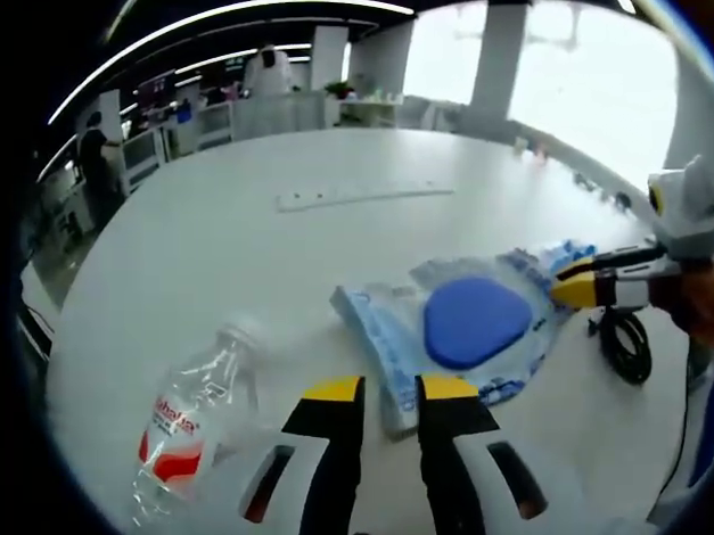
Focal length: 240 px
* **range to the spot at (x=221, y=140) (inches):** 76.8
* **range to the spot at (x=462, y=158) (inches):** 22.8
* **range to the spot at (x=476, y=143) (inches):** 32.5
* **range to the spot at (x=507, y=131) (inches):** 77.2
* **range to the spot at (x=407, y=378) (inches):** 5.4
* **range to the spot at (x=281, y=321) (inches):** 7.2
